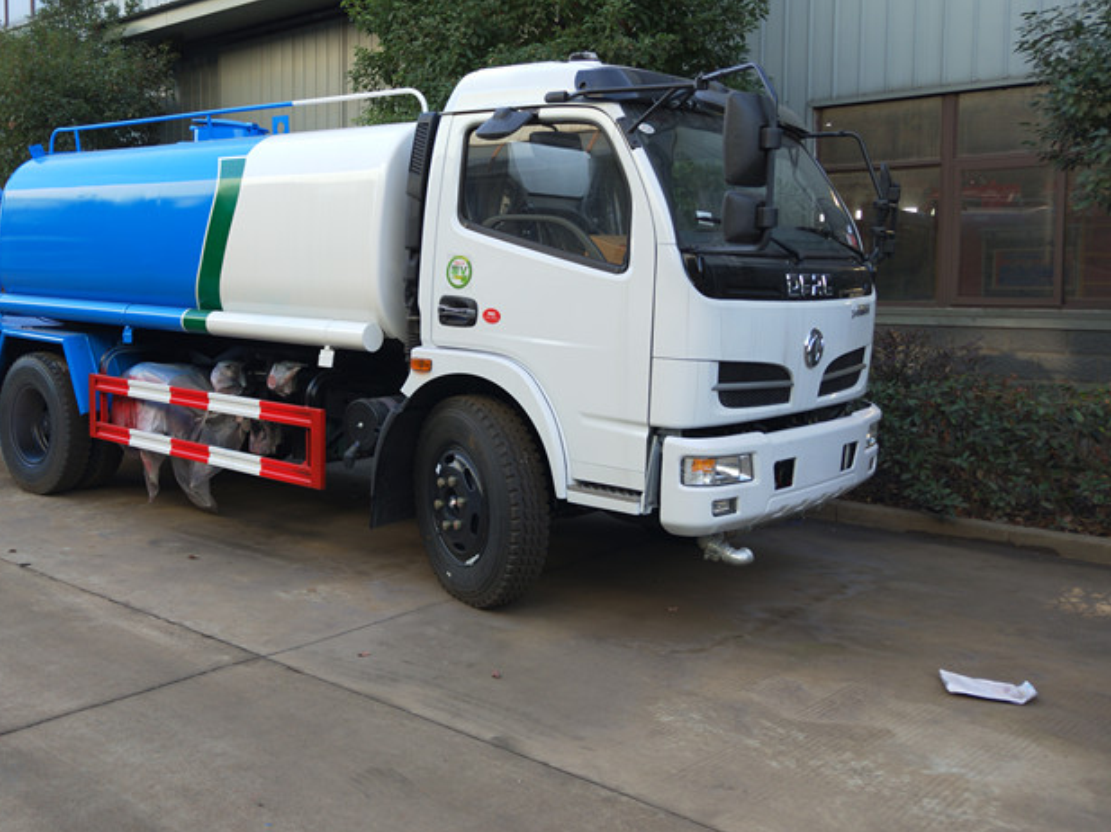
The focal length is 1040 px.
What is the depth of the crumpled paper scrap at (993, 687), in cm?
388.0
